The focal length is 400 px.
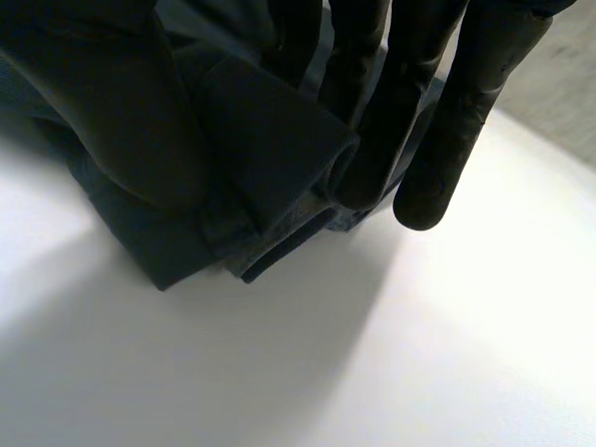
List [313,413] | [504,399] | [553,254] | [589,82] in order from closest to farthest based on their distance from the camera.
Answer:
[313,413] < [504,399] < [553,254] < [589,82]

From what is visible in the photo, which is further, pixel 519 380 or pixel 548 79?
pixel 548 79

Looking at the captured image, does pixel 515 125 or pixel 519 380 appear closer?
pixel 519 380

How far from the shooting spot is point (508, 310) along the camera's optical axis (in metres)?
0.23

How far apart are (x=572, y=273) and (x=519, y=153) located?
0.19m

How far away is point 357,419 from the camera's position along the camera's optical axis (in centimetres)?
15.2

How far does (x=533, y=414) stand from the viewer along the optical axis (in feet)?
0.64

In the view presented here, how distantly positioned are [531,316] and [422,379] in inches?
4.19

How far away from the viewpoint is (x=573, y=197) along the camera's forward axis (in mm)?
421

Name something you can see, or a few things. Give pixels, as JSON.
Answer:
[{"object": "shorts", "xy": [273, 151]}]

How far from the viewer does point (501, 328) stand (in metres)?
0.22

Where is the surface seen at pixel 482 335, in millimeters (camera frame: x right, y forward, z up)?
(98, 210, -60)

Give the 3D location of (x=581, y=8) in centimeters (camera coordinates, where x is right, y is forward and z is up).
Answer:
(37.8, 51.7, 28.7)

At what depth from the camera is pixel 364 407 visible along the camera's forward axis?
0.513 feet

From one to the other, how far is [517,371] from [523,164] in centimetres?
29.0

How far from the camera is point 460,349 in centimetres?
19.7

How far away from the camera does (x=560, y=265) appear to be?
0.993ft

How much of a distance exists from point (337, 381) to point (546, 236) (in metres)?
0.25
